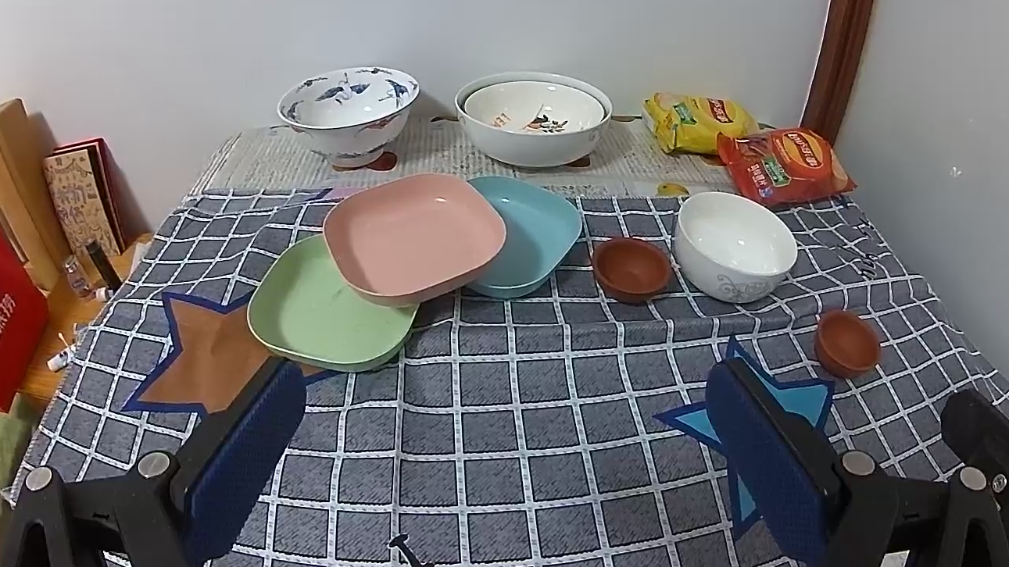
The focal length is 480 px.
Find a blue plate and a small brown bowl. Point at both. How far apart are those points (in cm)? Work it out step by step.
Blue plate: pixel (543, 226), depth ≈ 47.7 cm
Small brown bowl: pixel (630, 268), depth ≈ 43.0 cm
Difference across the image ≈ 8.6 cm
Depth difference = 47.7 − 43.0 = 4.7 cm
Distance = √(difference across the image² + depth difference²) = √(8.6² + 4.7²) = 9.8 cm
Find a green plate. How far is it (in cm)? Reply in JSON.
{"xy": [309, 317], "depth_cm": 38.4}
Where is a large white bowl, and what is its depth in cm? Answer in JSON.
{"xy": [734, 250], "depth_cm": 44.3}
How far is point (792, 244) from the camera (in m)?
0.397
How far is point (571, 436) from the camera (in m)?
0.310
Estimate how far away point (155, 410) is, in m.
0.282
